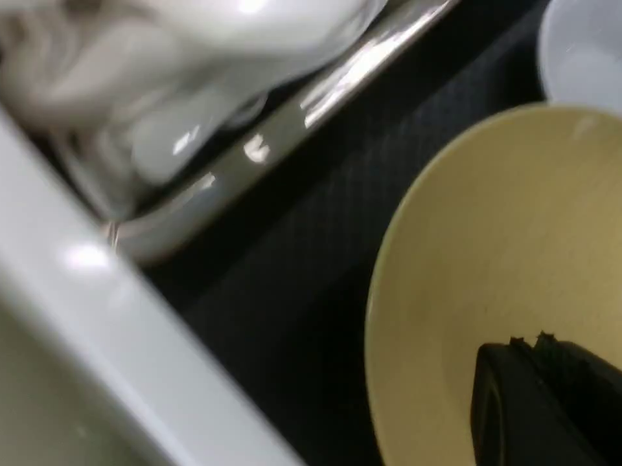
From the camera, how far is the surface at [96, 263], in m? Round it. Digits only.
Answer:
0.16
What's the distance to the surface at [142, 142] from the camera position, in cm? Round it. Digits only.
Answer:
22
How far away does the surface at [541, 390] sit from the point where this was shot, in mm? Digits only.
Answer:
94
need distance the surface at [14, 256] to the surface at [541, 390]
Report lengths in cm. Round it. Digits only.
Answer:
13
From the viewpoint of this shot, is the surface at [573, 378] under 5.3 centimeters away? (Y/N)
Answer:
N
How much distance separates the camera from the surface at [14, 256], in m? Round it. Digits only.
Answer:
0.15
